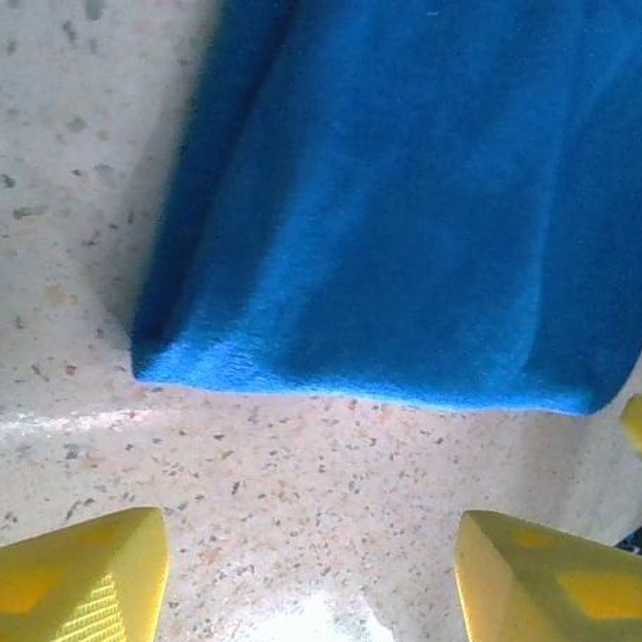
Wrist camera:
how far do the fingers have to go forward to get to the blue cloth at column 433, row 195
about 0.063 m
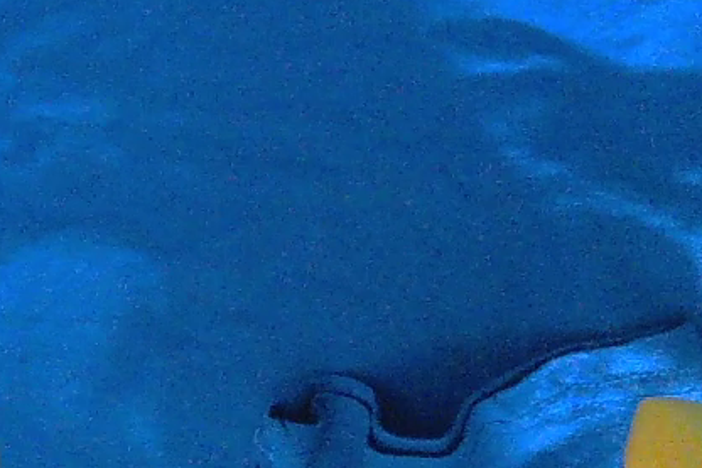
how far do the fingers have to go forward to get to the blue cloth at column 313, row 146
about 0.145 m
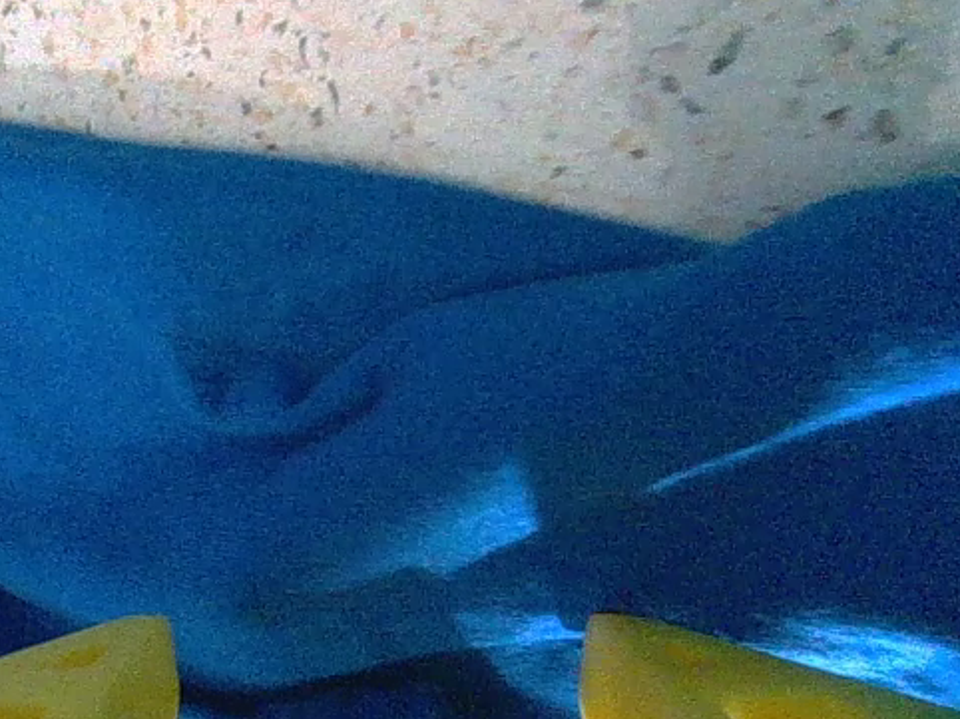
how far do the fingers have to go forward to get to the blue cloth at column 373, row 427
about 0.026 m
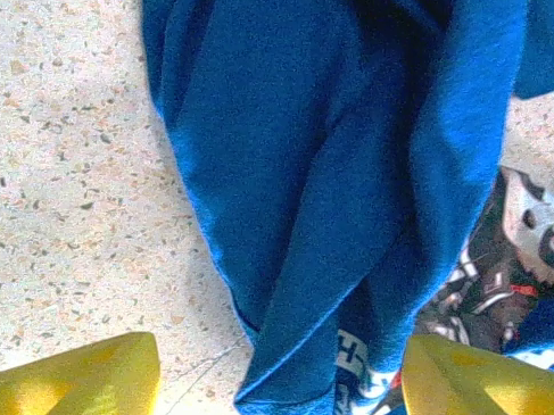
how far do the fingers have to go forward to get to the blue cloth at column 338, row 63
about 0.068 m
